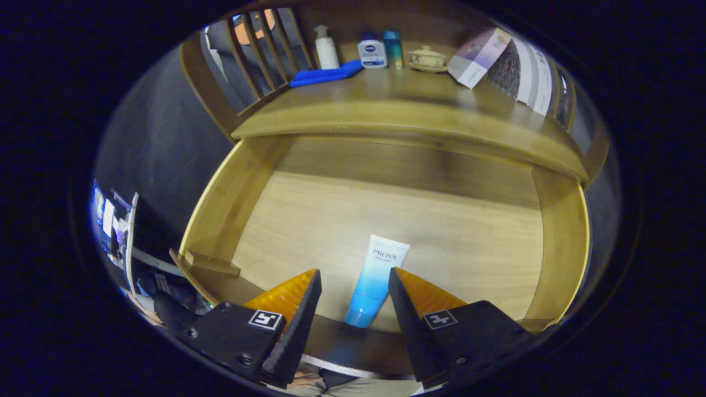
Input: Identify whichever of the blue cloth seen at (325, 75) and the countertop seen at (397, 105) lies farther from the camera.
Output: The blue cloth
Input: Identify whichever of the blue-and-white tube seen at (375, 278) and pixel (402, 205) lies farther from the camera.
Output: Pixel (402, 205)
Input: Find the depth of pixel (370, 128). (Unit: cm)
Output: Approximately 15.8 cm
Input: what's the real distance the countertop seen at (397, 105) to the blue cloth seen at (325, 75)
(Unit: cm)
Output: Approximately 21.8 cm
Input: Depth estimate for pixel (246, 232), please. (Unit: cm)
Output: Approximately 25.3 cm
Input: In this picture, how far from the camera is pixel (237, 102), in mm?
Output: Approximately 691 mm
